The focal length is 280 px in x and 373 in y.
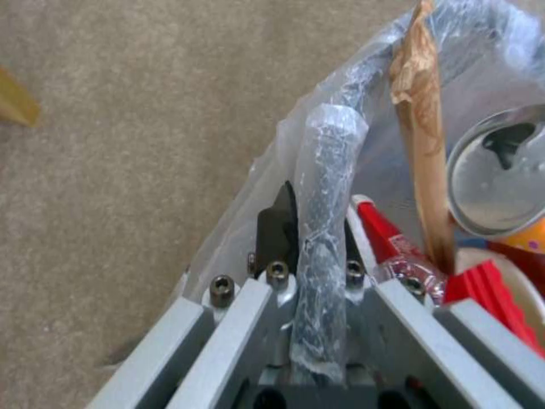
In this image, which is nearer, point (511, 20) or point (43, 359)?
point (511, 20)

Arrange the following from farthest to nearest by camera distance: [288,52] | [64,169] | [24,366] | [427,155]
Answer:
[288,52] → [64,169] → [24,366] → [427,155]

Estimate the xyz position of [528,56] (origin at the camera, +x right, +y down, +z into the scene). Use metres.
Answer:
(0.118, -0.051, 0.129)

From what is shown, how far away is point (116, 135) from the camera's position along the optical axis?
0.398 meters

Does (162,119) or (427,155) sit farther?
(162,119)

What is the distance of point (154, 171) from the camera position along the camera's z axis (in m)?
0.390

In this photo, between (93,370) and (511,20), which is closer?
(511,20)

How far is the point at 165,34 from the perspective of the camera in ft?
1.478

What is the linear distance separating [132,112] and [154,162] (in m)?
0.072

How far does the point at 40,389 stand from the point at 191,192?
0.238 metres

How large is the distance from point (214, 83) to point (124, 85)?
0.444 feet

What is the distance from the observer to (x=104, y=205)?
370 mm

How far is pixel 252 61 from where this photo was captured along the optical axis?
45.2 cm

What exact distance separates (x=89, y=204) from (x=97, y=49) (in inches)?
7.69

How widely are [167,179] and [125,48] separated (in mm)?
188

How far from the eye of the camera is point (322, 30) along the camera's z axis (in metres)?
0.481

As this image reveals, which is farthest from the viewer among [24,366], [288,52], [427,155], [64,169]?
[288,52]

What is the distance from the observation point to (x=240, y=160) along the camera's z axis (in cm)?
40.6

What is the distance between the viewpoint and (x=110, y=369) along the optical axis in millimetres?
322

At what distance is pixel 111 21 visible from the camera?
449 millimetres

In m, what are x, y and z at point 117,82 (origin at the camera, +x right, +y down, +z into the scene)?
(-0.237, -0.140, 0.421)

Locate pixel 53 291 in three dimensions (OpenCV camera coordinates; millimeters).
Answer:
(-269, 80, 337)
